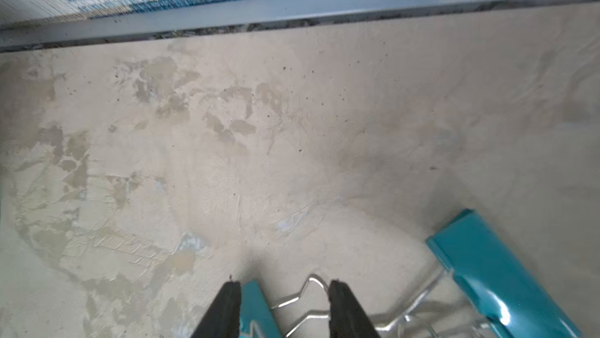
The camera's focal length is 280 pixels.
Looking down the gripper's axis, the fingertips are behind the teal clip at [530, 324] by 0.006 meters.
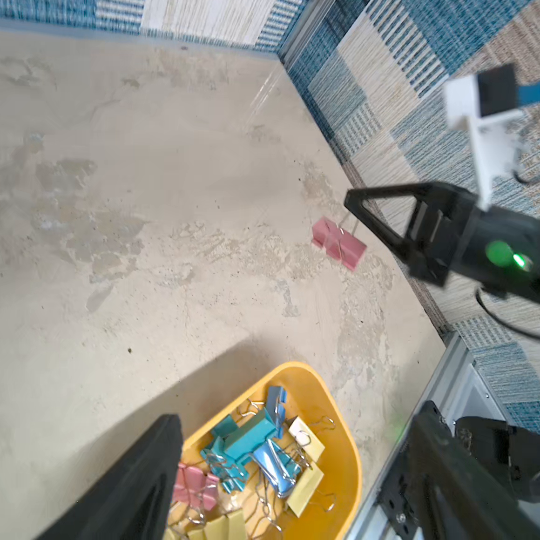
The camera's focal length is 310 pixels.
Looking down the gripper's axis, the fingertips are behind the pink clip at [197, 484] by 0.111 meters.
